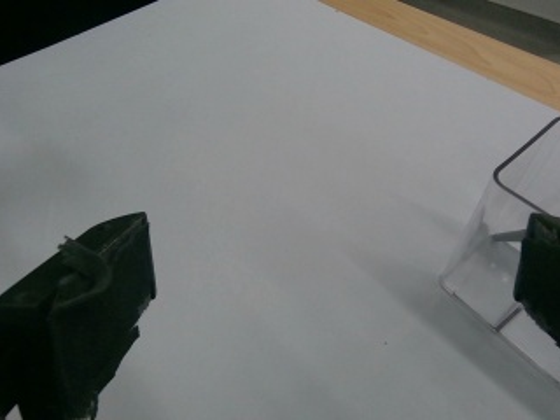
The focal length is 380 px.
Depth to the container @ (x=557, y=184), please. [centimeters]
The camera depth at the container @ (x=557, y=184) is 19.4 cm.
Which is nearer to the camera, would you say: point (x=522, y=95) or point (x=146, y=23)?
Of point (x=522, y=95) and point (x=146, y=23), the one in front from the camera's view is point (x=522, y=95).
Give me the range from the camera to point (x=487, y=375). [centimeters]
The camera sees point (x=487, y=375) at a depth of 20.3 cm.
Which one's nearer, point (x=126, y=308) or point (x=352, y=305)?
Of point (x=126, y=308) and point (x=352, y=305), the lower depth value goes to point (x=126, y=308).
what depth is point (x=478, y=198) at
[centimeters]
Point (x=478, y=198) appears at a camera distance of 27.2 cm.
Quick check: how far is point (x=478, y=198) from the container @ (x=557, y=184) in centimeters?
The actual distance between point (x=478, y=198) and the container @ (x=557, y=184) is close to 7.8 cm.
